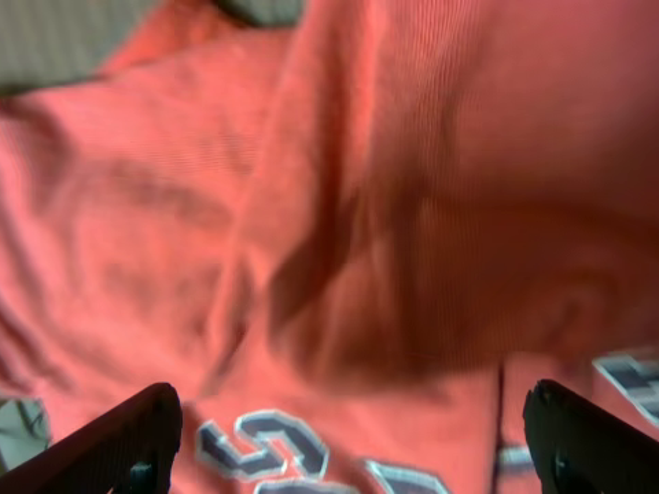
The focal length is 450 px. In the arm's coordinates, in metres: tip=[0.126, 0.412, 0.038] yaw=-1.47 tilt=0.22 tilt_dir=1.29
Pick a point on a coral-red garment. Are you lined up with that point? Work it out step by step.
Coral-red garment: pixel (391, 194)
Where the gripper would land: (361, 366)
Error right in the picture ≈ 0.004 m
Error up in the picture ≈ 0.042 m
Picture right, in the arm's axes = (cos(yaw), sin(yaw)) = (cos(-1.47), sin(-1.47)) = (0.101, -0.995)
Picture up, in the arm's axes = (-sin(yaw), cos(yaw)) = (0.995, 0.101)
Move = error right * picture right + error up * picture up = 0.004 * (0.101, -0.995) + 0.042 * (0.995, 0.101) = (0.042, 0.000) m
Target = tip + move = (0.126, 0.412) + (0.042, 0.000) = (0.168, 0.412) m
Distance to move = sqrt(0.042^2 + 0.000^2) = 0.042 m
Lined up (within 0.02 m)? 0.042 >= 0.02, so no
